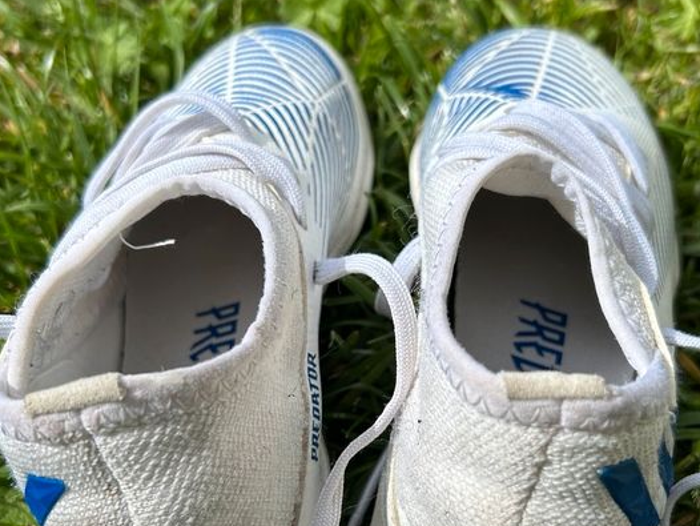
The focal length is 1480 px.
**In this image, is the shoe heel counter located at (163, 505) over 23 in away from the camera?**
no

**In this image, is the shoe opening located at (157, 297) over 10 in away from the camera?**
yes

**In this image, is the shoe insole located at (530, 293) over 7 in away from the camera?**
yes

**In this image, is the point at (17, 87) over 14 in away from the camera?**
yes

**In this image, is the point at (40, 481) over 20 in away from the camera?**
no

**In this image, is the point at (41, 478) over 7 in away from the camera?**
yes

